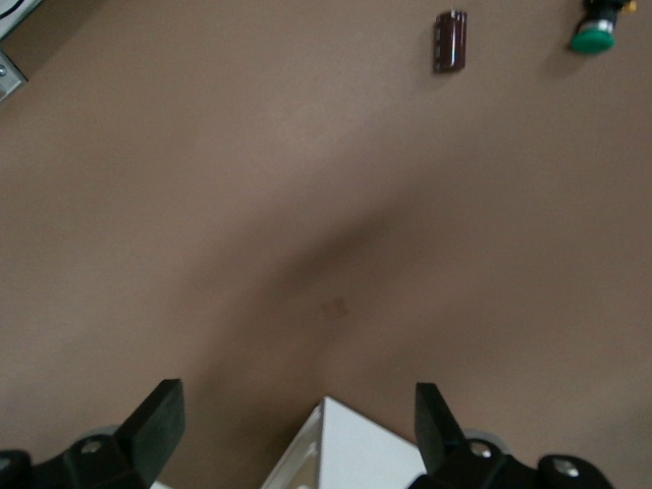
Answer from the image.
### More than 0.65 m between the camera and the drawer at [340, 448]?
no

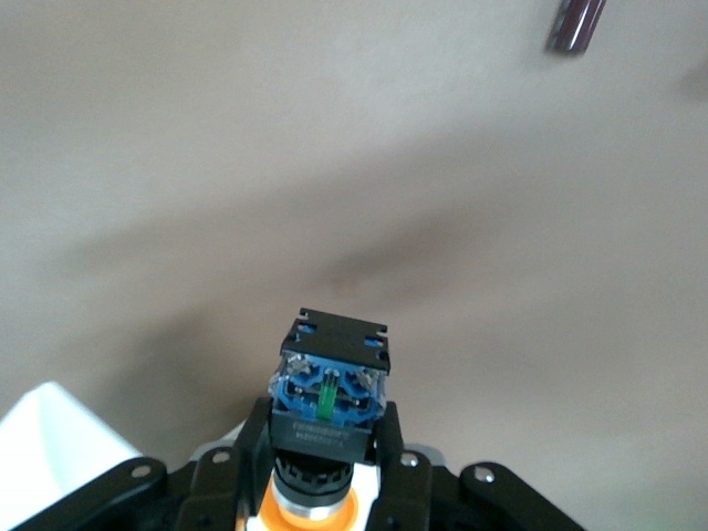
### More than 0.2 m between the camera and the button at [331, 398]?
no

